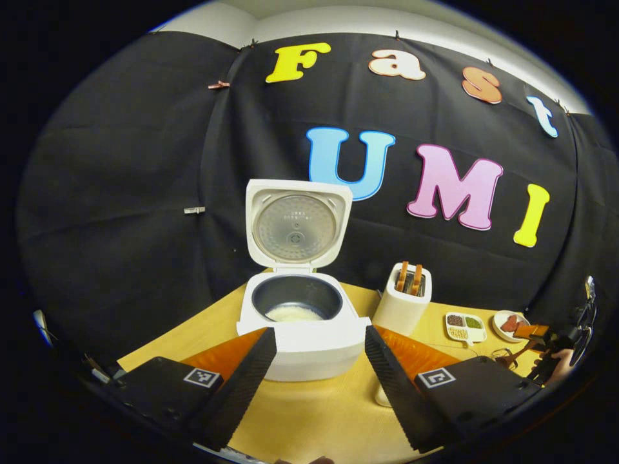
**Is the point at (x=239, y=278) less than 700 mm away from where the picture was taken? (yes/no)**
No

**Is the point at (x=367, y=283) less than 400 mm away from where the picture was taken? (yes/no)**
No

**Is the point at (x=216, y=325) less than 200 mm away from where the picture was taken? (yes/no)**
No

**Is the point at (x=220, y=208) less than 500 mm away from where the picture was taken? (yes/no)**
No

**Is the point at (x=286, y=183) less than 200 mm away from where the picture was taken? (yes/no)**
No

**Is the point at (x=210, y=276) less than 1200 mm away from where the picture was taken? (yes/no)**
Yes

